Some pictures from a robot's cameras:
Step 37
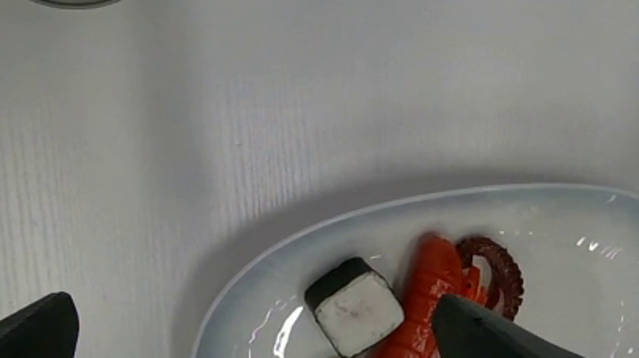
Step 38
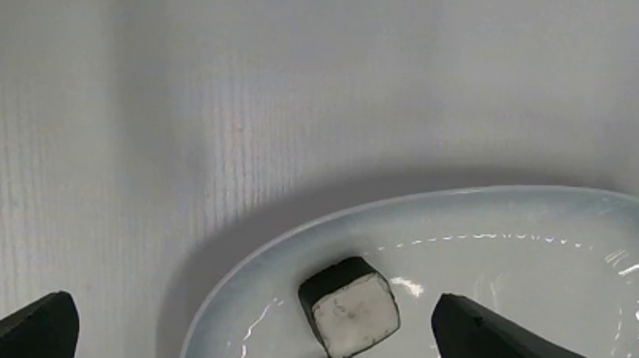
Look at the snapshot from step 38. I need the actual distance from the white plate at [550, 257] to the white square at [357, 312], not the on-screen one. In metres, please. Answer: 0.130 m
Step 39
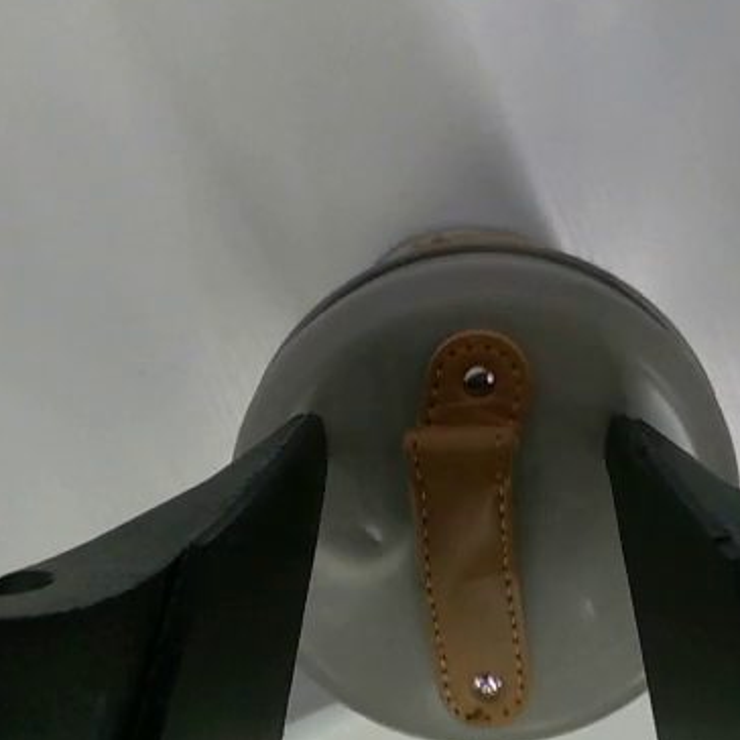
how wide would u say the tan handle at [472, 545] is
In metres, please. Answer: 0.018 m
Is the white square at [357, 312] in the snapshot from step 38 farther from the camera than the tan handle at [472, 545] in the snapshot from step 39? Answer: yes
